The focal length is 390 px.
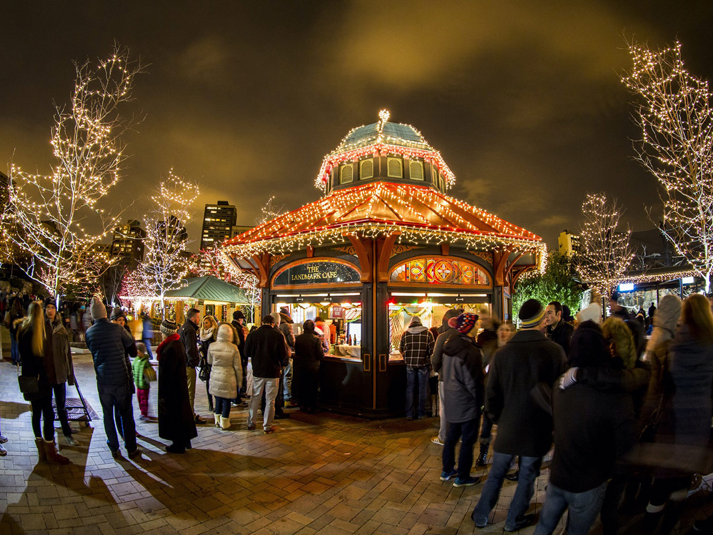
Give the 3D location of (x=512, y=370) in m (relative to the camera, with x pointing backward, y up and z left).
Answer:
(-3.33, -0.88, -1.34)

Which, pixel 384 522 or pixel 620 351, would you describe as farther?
pixel 384 522

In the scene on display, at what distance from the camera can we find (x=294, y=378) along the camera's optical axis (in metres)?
8.05

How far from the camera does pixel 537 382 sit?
3229 mm

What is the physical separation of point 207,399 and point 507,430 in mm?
7566

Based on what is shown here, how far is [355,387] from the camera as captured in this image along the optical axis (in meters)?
7.65

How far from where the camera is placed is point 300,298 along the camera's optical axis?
8788mm

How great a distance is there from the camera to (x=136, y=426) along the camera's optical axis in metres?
6.89

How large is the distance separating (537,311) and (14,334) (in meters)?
12.3

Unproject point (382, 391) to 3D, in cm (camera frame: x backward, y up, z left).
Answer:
(-746, -236, -50)

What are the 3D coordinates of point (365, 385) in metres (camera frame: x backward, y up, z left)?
(-7.51, -2.26, -0.19)

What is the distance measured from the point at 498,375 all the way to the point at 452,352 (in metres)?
1.15

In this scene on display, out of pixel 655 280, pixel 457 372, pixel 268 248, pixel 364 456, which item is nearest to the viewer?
pixel 457 372

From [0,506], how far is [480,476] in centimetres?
493

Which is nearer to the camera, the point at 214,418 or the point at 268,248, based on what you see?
the point at 214,418

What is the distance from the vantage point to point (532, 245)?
8.25 meters

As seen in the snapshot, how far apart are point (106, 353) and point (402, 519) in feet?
13.7

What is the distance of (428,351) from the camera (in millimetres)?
7047

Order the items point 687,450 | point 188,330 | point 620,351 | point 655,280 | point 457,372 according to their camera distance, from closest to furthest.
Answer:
point 620,351 < point 687,450 < point 457,372 < point 188,330 < point 655,280

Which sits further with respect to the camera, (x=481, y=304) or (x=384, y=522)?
(x=481, y=304)

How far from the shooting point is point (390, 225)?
23.1ft

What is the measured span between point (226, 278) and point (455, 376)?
35.1m

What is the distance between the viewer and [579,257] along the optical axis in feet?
126
